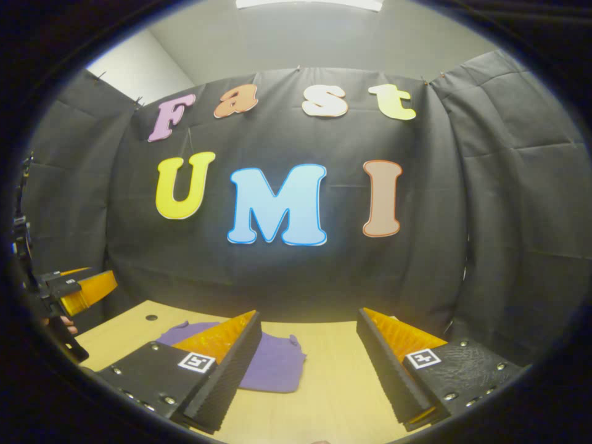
1. please estimate depth for the garment at [275, 367]
Give it in mm. No need to be exact.
361
2. please estimate depth for point [159, 275]
Give it in mm. No need to be exact.
684
3. please estimate depth for point [417, 119]
Give it in mm. No need to be exact.
605
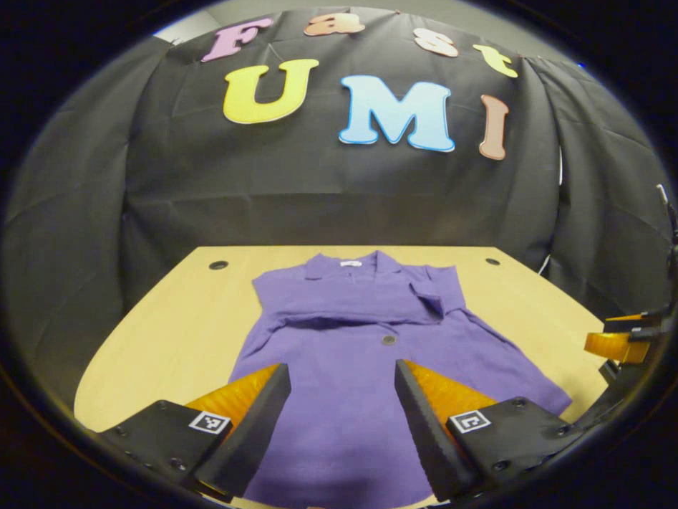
4. please estimate depth for the purple garment at [356, 357]
Give it in mm. No need to be exact.
308
5. please estimate depth for point [319, 174]
Give it in mm. No need to be exact.
703
6. please estimate depth for point [344, 245]
Give it in mm. No need to be exact.
807
